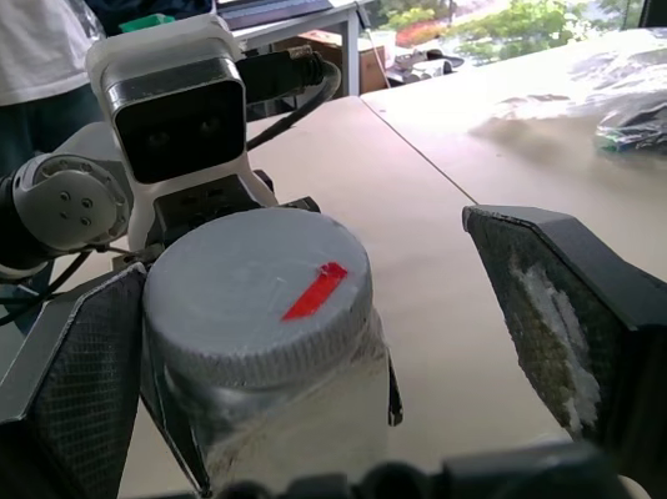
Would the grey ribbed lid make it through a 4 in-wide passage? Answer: Yes.
